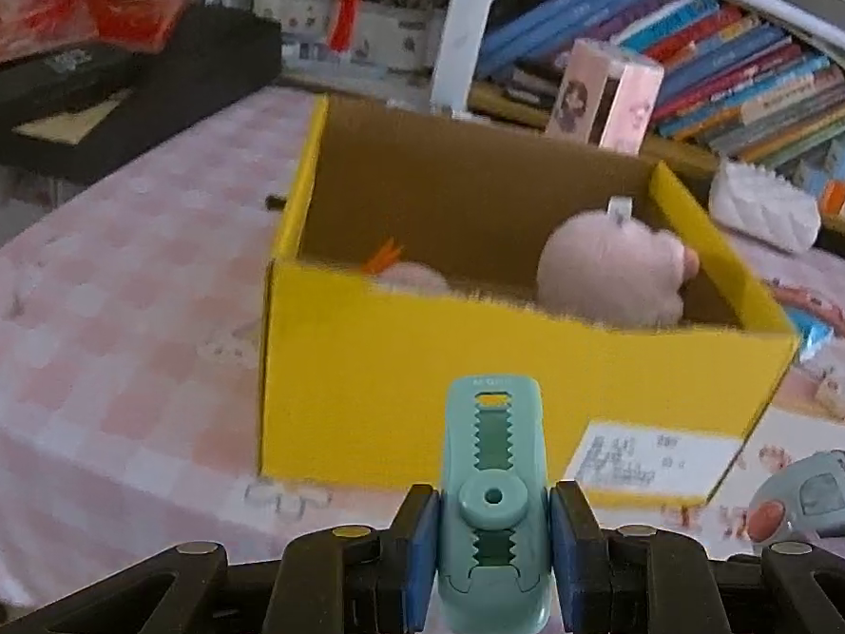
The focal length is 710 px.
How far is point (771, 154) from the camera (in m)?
0.843
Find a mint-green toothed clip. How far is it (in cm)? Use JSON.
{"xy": [494, 510], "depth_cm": 12.5}
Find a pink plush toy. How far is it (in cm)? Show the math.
Pixel: (618, 268)
Edge pixels: (544, 244), (688, 280)
Size in pixels = √((688 − 544)² + (280 − 244)²) = 148 px
Physical size ≈ 7.9 cm
Distance = focal length × physical size / size in pixels = 710 × 7.9 / 148 = 37.9 cm
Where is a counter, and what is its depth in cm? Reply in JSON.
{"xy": [52, 358], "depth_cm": 33.6}
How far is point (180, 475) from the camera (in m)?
0.304
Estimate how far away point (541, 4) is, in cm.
79.9
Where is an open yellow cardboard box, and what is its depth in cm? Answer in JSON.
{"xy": [388, 371], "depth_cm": 28.8}
